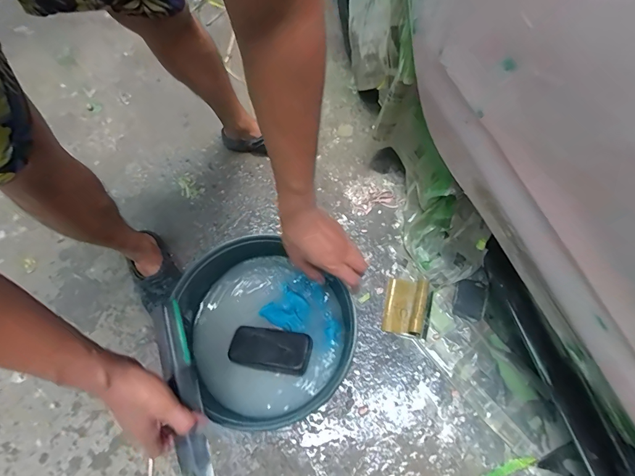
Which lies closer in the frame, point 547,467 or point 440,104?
point 440,104

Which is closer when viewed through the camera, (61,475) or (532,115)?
(532,115)

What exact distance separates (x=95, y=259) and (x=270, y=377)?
61.5 centimetres

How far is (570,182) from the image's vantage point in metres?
0.43

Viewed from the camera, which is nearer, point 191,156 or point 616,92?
point 616,92

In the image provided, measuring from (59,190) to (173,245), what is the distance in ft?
1.36

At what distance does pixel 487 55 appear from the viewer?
0.49 metres

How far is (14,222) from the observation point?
0.95m

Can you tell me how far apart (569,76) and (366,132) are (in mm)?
752

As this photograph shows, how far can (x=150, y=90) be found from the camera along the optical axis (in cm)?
116.0

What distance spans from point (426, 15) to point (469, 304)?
65.0 centimetres

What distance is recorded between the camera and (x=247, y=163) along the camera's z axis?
1.07 m

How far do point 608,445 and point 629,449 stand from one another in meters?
0.06

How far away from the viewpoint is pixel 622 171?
0.37 metres

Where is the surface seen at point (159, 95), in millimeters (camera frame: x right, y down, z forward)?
(-514, -462, 1154)

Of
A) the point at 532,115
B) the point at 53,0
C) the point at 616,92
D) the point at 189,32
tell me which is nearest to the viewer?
the point at 616,92

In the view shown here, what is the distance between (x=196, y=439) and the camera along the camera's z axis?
43.4 cm

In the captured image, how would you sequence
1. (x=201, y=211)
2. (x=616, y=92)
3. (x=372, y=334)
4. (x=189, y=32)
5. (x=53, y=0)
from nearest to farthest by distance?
(x=616, y=92) < (x=53, y=0) < (x=189, y=32) < (x=372, y=334) < (x=201, y=211)

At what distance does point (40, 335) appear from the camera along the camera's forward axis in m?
0.34

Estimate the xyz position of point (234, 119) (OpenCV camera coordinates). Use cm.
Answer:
(-22.3, -31.6, 95.0)

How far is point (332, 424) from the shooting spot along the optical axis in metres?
0.79

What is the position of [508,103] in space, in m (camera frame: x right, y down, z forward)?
(0.259, -0.182, 0.483)

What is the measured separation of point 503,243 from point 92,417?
0.92 meters
